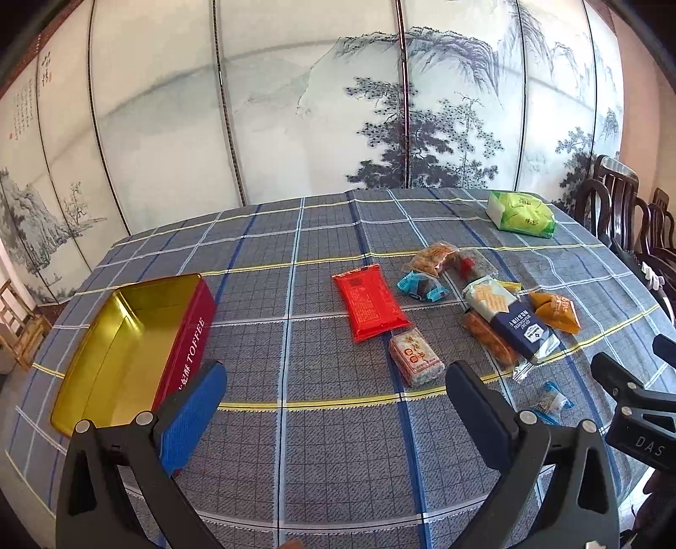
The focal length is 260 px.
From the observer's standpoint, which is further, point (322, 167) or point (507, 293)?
point (322, 167)

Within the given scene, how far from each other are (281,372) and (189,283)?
17.5cm

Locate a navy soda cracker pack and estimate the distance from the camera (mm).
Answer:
(513, 321), 216 mm

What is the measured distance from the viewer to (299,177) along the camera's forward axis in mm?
706

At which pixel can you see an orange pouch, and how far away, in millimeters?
(556, 313), 224 millimeters

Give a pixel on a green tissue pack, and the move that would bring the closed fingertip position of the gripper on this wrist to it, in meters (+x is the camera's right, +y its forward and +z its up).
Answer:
[522,213], offset (0.351, 0.256, 0.173)

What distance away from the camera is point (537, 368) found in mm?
203

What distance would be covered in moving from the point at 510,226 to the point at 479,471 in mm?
430

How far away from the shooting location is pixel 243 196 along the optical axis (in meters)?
0.725

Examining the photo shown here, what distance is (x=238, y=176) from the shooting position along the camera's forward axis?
2.237 feet

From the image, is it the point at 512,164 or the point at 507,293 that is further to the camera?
the point at 512,164

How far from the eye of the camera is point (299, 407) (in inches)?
8.23

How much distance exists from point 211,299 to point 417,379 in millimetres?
256

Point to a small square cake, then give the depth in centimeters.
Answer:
[416,359], 21.1 centimeters

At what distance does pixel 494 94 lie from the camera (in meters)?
0.549

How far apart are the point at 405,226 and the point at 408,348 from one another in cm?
28.4

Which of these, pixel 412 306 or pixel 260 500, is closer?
pixel 260 500

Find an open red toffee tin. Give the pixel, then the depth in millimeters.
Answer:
(127, 342), 272 millimeters

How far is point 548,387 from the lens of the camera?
18.0 cm

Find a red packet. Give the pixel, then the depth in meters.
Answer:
[370, 306], 0.281 meters

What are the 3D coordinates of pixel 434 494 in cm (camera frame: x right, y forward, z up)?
(7.2, 13.7, -15.4)

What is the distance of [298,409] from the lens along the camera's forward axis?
0.682 ft

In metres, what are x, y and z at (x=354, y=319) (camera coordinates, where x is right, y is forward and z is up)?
(0.019, 0.270, -0.034)
